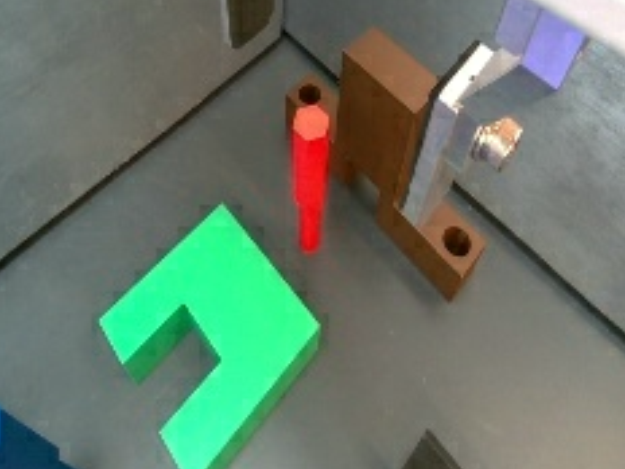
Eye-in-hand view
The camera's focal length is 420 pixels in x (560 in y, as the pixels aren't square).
Q: Ignore everything else; how wide is the red peg?
A) 2 centimetres
B) 8 centimetres
C) 4 centimetres
A: A
Q: Estimate the physical length of the red peg from the picture.
A) 4 centimetres
B) 3 centimetres
C) 10 centimetres
D) 7 centimetres
A: C
Q: How far is the red peg from where the picture was taken?
A) 45 centimetres
B) 15 centimetres
C) 26 centimetres
D) 9 centimetres
A: C
